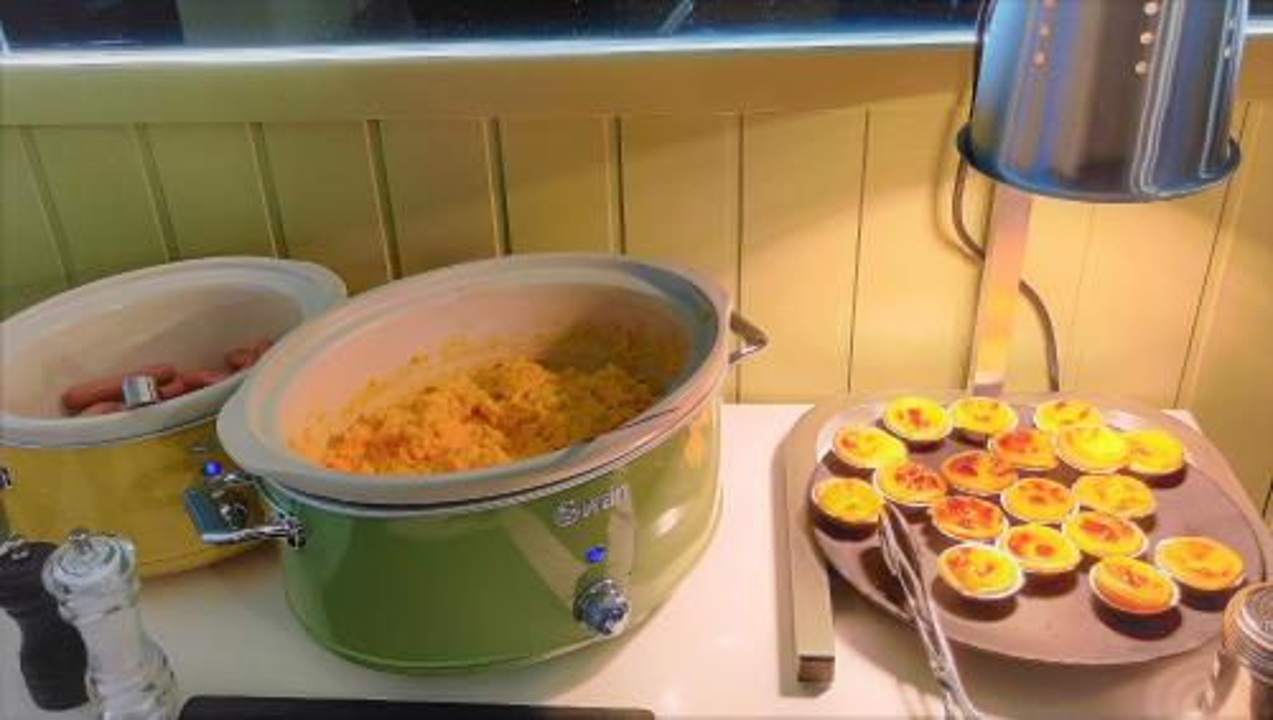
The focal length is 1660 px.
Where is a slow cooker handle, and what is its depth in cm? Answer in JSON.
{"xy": [232, 515], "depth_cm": 121.2}
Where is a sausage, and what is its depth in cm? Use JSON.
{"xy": [110, 387], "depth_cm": 133.3}
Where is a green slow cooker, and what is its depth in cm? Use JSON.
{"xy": [487, 520], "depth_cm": 110.7}
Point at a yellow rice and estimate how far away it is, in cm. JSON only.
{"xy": [487, 418], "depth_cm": 130.4}
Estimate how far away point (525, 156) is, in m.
1.42
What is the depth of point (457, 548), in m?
1.11
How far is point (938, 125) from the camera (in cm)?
136.7
